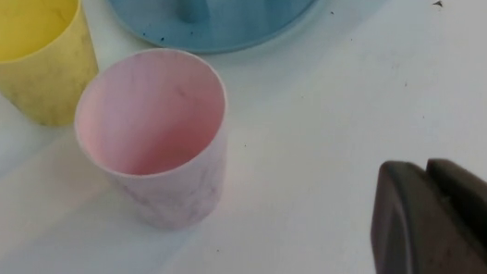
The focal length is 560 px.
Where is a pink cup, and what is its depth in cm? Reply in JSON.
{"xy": [150, 116], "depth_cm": 33.8}
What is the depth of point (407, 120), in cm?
35.6
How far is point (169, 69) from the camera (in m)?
0.311
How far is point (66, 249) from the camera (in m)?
0.338
